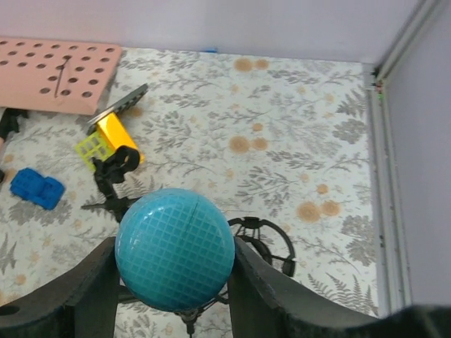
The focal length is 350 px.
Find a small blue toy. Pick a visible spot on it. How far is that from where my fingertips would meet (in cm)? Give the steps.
Where the fingertips would meet: pixel (173, 242), depth ~ 14.9 cm
Small blue toy: pixel (36, 188), depth ~ 63.8 cm
Ahead = object depth - fingertip depth = 63.8 - 14.9 = 48.9 cm
Right of the fingertips ~ -25.2 cm
Down from the fingertips ~ -3.7 cm
Distance = sqrt(ahead**2 + right**2 + down**2) = sqrt(48.9**2 + (-25.2)**2 + (-3.7)**2) = 55.1 cm
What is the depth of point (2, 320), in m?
0.063
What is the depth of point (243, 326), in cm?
10.5
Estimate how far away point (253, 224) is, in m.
0.605
